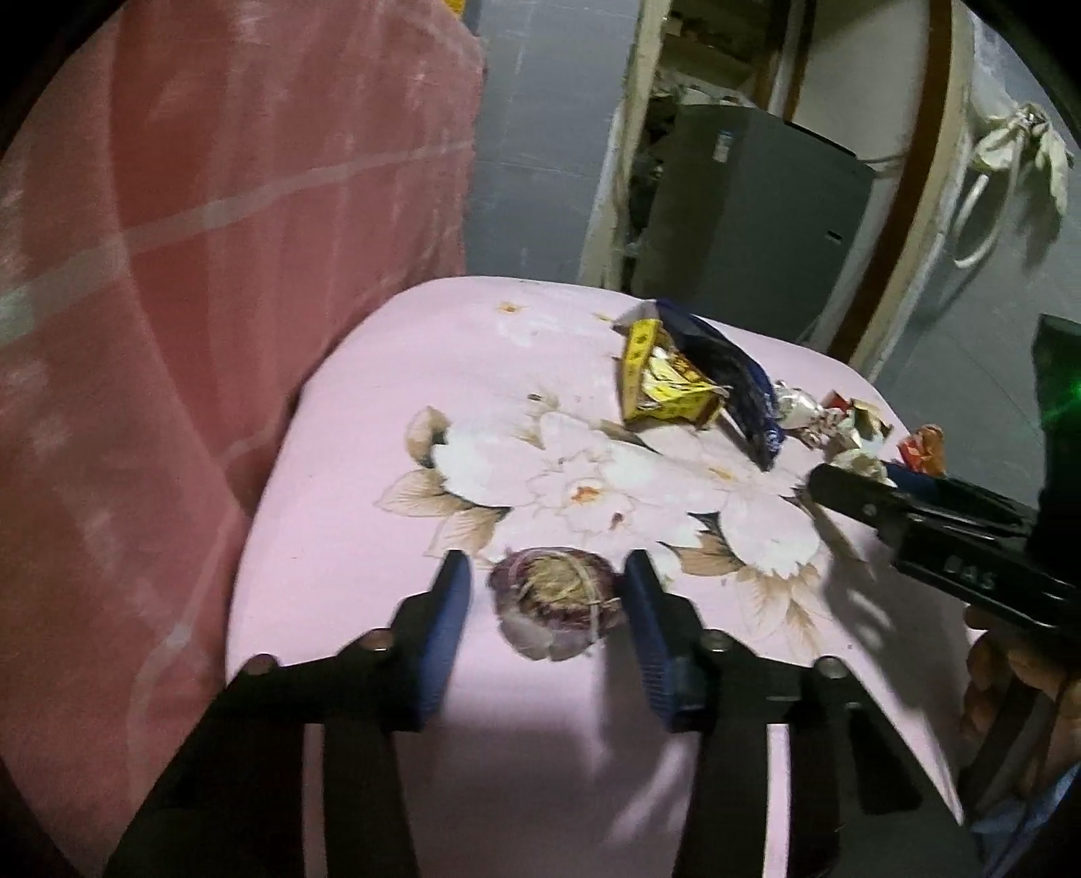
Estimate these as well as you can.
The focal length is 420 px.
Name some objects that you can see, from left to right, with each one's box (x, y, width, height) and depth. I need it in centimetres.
1. yellow snack wrapper: [620, 319, 108, 109], 20.3 cm
2. gray refrigerator: [631, 105, 243, 237], 86.2 cm
3. dark blue wrapper: [655, 299, 131, 172], 19.1 cm
4. silver candy wrapper: [774, 381, 72, 68], 21.8 cm

